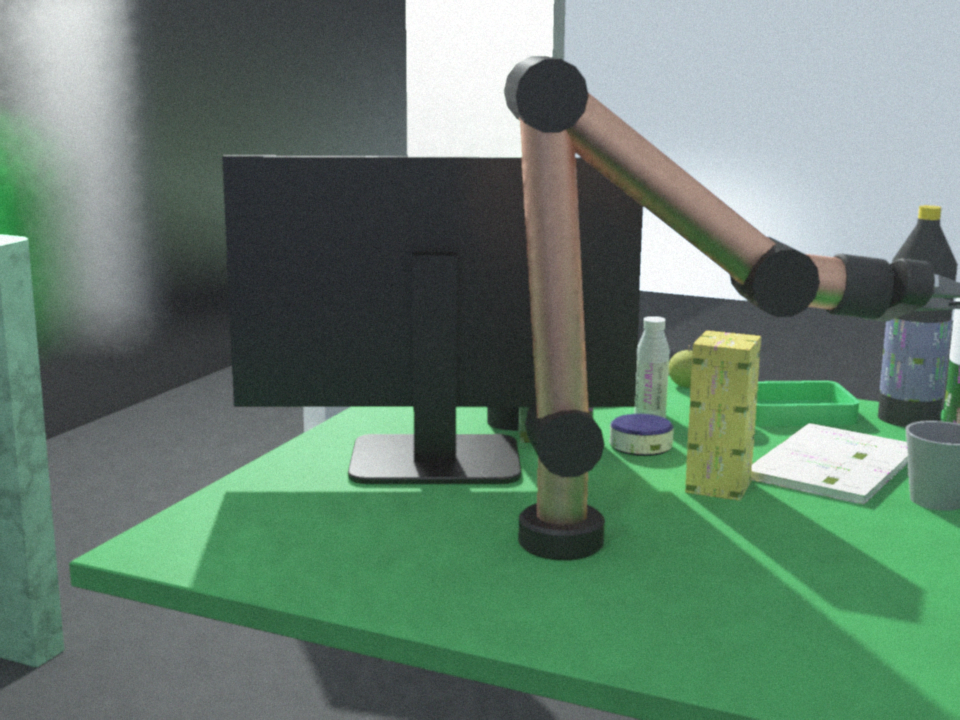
Question: how far away is the can at (641, 434) from the book at (832, 463)
Answer: around 0.8 feet

Question: how far away is the spot at (569, 167) from the spot at (357, 612)
Answer: around 1.6 feet

Question: how far away is the spot at (516, 261) from the bottle at (652, 369)
Answer: around 1.1 feet

